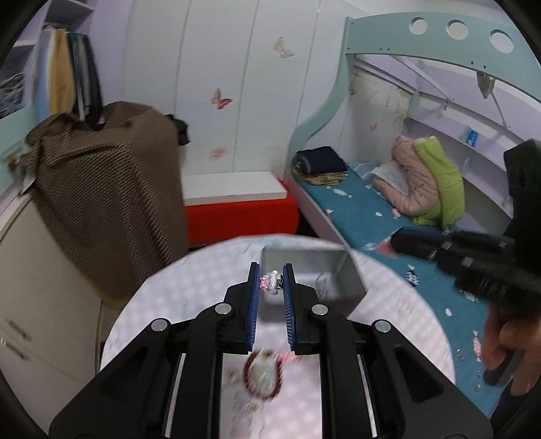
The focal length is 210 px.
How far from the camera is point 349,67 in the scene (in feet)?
3.599

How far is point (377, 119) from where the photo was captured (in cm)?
143.9

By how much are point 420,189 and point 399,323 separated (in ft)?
3.604

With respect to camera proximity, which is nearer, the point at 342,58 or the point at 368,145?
the point at 342,58

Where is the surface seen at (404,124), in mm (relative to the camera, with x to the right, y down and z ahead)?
(1282, -895, 1540)

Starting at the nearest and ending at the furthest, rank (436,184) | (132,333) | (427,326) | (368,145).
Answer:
(132,333)
(427,326)
(436,184)
(368,145)

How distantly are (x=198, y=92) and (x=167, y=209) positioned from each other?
2.484 ft

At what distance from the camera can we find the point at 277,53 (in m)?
0.978

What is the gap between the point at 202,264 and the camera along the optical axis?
13.49 inches

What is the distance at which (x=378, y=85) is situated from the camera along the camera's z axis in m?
1.249

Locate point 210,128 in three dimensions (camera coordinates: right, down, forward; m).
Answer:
(-0.372, -0.548, 1.165)

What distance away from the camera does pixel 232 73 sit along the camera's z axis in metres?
0.989

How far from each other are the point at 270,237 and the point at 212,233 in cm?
84.2

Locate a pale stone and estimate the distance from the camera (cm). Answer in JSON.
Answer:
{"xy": [263, 375], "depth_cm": 20.4}

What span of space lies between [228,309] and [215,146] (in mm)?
1311

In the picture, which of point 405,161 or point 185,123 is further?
point 405,161

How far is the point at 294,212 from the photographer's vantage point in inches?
51.25

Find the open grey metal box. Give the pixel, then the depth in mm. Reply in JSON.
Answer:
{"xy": [352, 280], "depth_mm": 296}

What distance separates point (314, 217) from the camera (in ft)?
3.814
